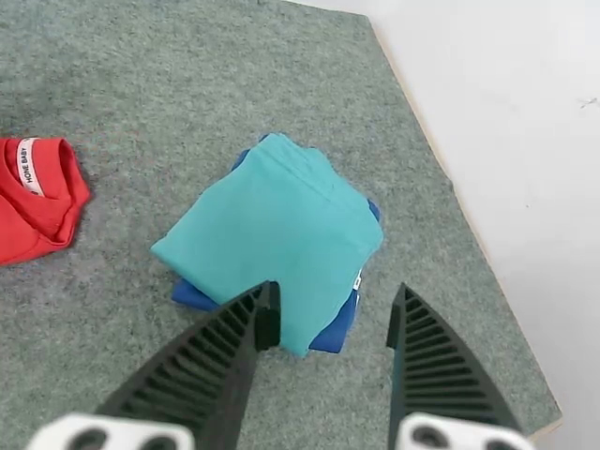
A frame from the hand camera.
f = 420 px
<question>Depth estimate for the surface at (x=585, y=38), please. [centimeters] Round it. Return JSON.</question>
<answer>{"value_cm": 41}</answer>
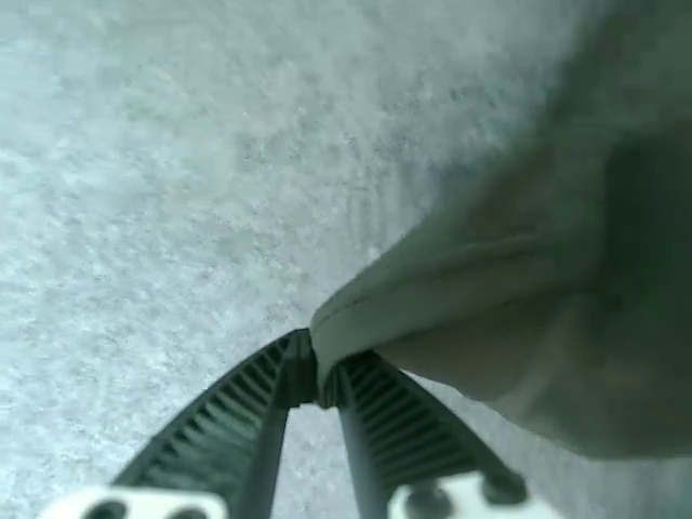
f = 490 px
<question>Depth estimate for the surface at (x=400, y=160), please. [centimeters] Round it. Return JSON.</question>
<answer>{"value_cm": 22}</answer>
